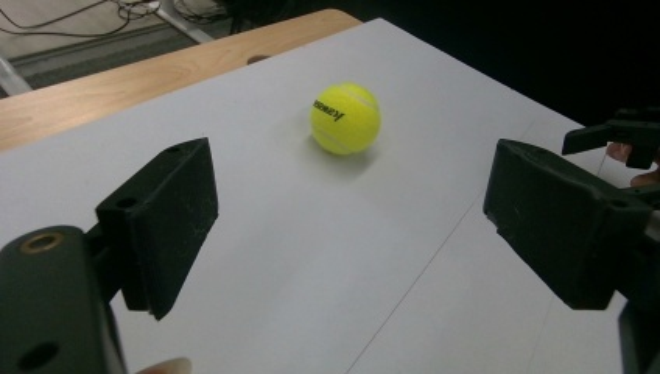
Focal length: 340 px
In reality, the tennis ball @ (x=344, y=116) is 6.3 cm wide.
